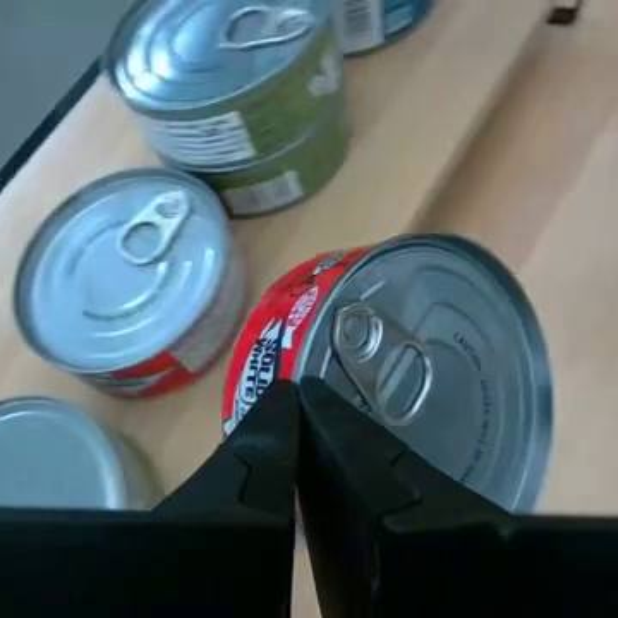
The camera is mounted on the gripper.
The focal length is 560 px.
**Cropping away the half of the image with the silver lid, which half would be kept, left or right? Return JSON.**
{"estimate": "right"}

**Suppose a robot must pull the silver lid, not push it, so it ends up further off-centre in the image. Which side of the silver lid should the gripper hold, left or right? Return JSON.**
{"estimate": "left"}

